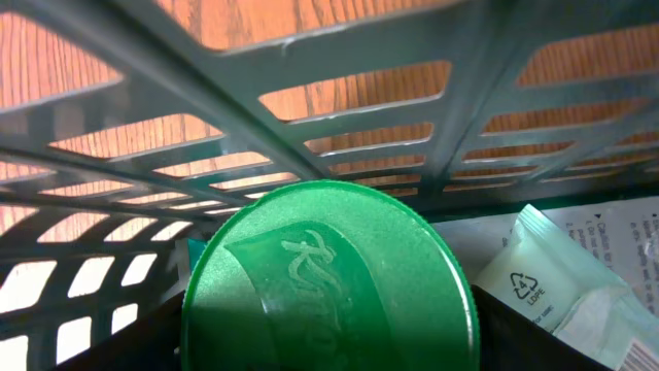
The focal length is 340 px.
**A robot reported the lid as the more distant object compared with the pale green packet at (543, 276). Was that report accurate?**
no

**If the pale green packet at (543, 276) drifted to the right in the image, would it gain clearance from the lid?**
yes

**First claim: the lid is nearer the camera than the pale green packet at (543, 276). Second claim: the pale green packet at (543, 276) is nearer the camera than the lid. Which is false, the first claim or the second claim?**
the second claim

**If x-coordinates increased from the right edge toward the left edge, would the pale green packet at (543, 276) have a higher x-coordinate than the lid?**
no

